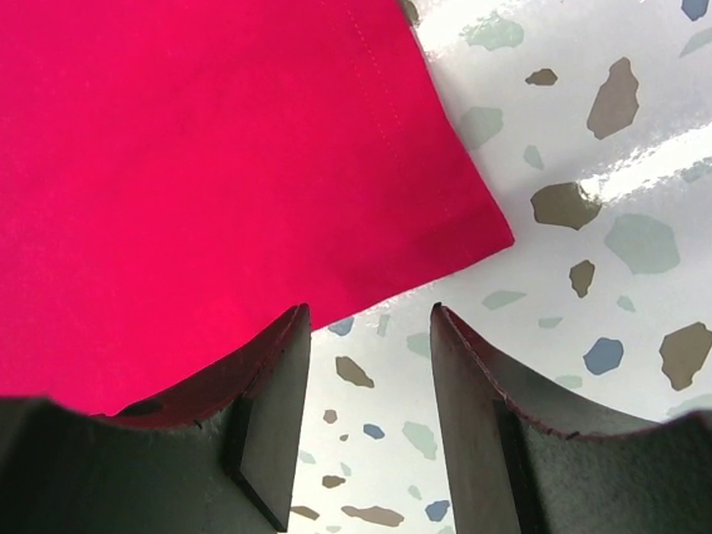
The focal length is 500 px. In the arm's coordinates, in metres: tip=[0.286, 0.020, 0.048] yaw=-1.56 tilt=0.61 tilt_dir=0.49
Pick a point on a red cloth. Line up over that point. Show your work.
Red cloth: pixel (211, 143)
Where the gripper would land: (402, 271)
Error right in the image ~ -0.075 m
Error up in the image ~ 0.046 m
Image right, in the arm's axes = (cos(yaw), sin(yaw)) = (cos(-1.56), sin(-1.56)) = (0.011, -1.000)
Image up, in the arm's axes = (-sin(yaw), cos(yaw)) = (1.000, 0.011)
Move = error right * image right + error up * image up = -0.075 * (0.011, -1.000) + 0.046 * (1.000, 0.011) = (0.045, 0.076) m
New position = tip + move = (0.286, 0.020) + (0.045, 0.076) = (0.331, 0.096) m
Length of the move = sqrt(0.045**2 + 0.076**2) = 0.088 m
Lined up already (within 0.02 m)? 0.088 >= 0.02, so no
